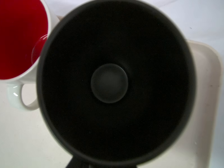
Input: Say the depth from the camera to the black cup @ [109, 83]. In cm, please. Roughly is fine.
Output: 14 cm.
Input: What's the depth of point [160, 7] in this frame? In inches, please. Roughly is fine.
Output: 6 in, roughly.
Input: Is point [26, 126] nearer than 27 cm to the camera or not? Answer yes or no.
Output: Yes.
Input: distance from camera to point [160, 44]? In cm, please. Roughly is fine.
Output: Around 6 cm.
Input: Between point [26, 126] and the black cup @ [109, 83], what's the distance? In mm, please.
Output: My estimate is 158 mm.
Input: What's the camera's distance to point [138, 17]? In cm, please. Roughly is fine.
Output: It's about 6 cm away.
